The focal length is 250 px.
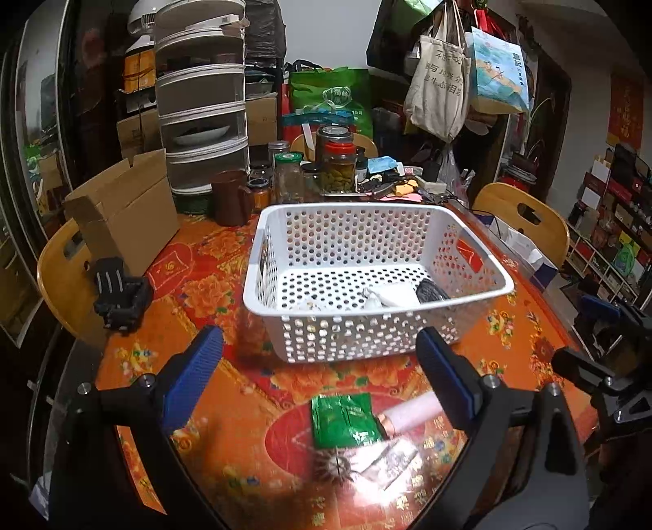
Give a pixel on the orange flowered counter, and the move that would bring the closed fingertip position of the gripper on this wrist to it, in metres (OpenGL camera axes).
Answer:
[196, 285], offset (-0.217, -0.014, -0.273)

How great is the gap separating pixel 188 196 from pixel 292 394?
54.0 centimetres

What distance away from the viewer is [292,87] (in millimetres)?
983

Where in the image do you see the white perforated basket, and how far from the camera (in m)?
(367, 338), 0.247 m

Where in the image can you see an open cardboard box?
[122, 211]

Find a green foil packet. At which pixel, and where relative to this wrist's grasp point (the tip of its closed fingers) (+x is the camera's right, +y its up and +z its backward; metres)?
[344, 416], offset (0.028, -0.139, -0.103)

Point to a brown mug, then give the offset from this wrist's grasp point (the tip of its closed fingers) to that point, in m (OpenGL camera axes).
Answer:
(230, 203), offset (-0.198, 0.155, -0.398)

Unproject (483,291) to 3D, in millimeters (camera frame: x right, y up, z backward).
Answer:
(224, -46, -287)

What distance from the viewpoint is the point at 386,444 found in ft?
0.67

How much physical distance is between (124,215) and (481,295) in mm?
541

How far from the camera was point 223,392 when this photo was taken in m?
0.26

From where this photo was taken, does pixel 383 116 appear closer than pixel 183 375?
No

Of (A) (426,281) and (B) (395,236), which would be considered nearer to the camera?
(A) (426,281)

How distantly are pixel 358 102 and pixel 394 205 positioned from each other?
0.89 metres

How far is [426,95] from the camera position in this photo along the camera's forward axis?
2.352 ft

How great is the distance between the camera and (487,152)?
94.9 centimetres

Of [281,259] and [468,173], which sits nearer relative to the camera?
[281,259]

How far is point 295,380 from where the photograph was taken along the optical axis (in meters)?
0.28

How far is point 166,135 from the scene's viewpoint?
49.2 cm

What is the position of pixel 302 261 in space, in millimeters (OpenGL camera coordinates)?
(-28, -6, -424)

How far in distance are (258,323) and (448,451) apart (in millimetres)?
310

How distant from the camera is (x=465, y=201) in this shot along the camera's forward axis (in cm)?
90.4

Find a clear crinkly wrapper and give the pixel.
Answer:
(387, 459)
